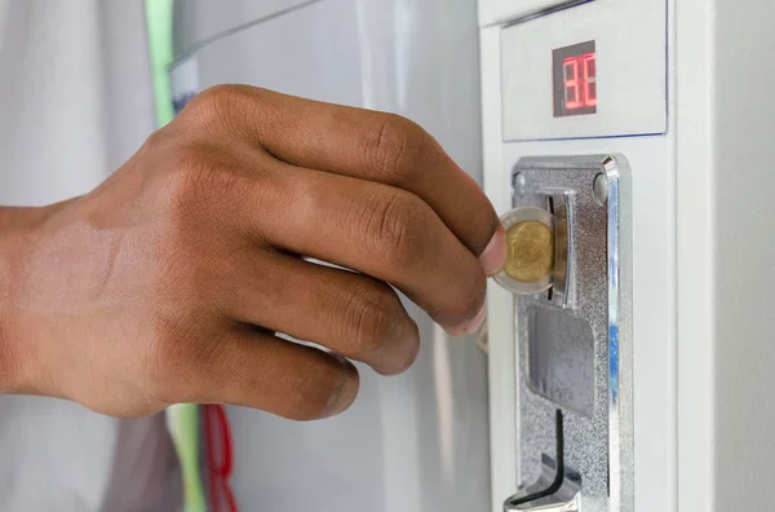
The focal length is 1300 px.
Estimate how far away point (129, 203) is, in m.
0.343
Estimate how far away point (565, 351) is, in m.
0.382
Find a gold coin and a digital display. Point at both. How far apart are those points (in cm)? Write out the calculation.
Gold coin: at (530, 251), depth ≈ 37.5 cm
Digital display: at (575, 79), depth ≈ 36.3 cm
Difference in the image plane ≈ 4.9 cm
Depth difference = 37.5 - 36.3 = 1.2 cm
Distance = √(difference in the image plane² + depth difference²) = √(4.9² + 1.2²) = 5.0 cm
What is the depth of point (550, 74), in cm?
37.3
